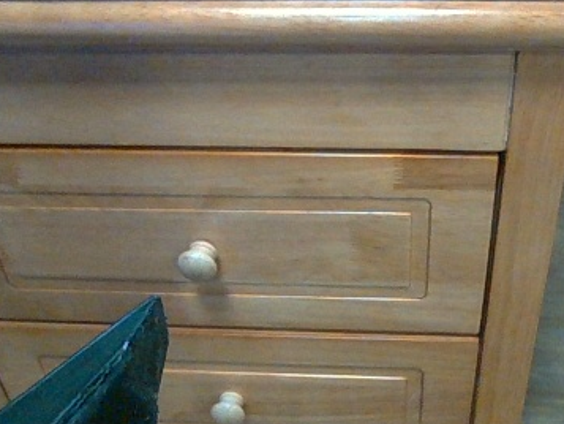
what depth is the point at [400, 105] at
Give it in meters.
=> 0.342
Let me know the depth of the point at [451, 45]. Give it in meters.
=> 0.311
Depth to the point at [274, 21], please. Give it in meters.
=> 0.316
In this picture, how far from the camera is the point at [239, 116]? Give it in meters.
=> 0.363
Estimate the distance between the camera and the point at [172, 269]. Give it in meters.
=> 0.436
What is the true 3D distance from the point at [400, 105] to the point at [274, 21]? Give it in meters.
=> 0.083
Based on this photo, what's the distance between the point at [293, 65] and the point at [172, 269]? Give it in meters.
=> 0.171
